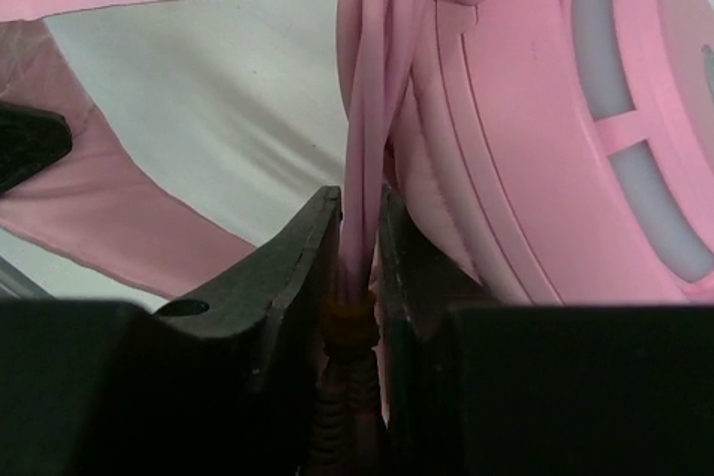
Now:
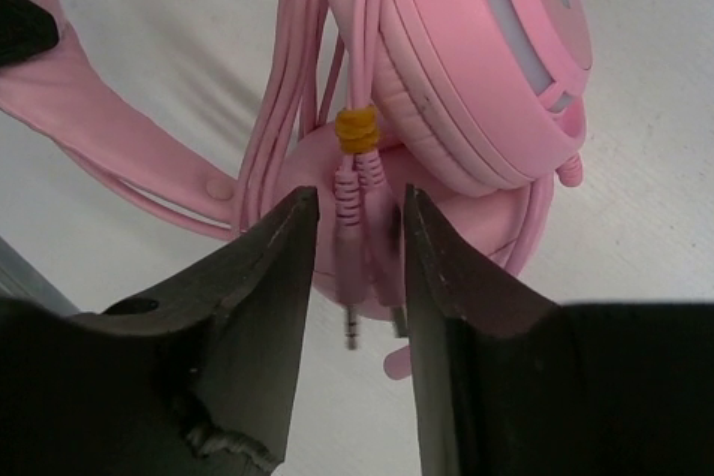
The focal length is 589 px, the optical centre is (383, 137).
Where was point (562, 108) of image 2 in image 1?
moved
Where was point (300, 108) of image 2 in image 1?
moved
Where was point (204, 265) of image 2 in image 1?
on the gripper
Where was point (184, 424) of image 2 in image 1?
on the gripper
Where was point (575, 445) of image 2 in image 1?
on the gripper
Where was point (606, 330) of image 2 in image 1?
on the gripper
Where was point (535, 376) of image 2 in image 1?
on the gripper
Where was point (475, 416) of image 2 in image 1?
on the gripper
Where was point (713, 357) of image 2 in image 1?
on the gripper
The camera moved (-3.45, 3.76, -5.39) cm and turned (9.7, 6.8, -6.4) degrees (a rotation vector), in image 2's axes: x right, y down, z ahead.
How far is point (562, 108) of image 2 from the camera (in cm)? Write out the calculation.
Same point in image 1: it moved, so can't triangulate
Estimated depth: about 16.3 cm
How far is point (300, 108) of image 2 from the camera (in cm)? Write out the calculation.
Same point in image 1: it moved, so can't triangulate
Estimated depth: about 18.7 cm
